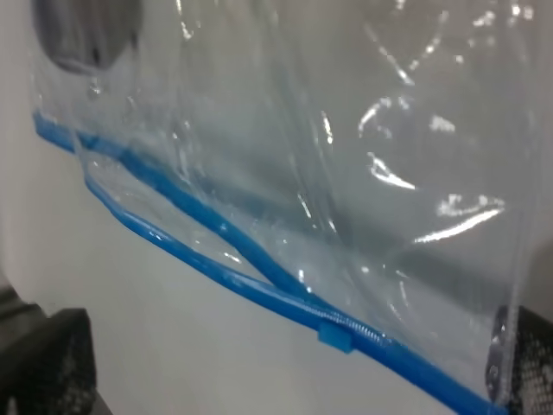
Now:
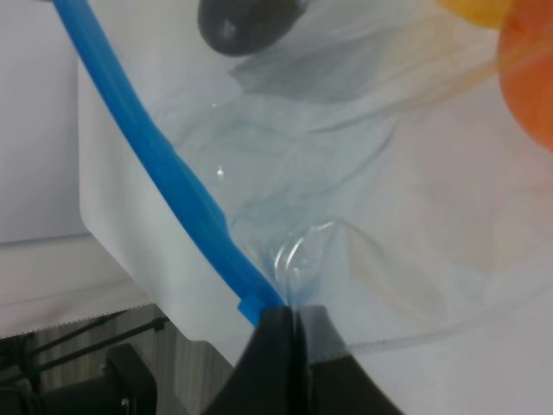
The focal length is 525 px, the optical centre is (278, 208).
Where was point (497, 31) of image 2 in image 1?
out of view
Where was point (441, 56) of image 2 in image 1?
out of view
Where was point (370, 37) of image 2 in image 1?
out of view
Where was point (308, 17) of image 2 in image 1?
out of view
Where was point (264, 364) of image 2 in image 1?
on the gripper
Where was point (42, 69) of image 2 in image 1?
out of view
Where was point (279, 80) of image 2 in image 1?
out of view
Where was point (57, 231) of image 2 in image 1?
out of view
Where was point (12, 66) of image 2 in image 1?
out of view
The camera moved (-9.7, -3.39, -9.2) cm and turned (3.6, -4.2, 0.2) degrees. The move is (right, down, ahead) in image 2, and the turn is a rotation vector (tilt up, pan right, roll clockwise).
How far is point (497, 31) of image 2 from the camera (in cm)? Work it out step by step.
Same point in image 1: out of view, so can't triangulate
Estimated depth ≈ 26.1 cm
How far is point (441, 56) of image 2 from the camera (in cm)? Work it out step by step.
Same point in image 1: out of view, so can't triangulate
Estimated depth ≈ 28.8 cm
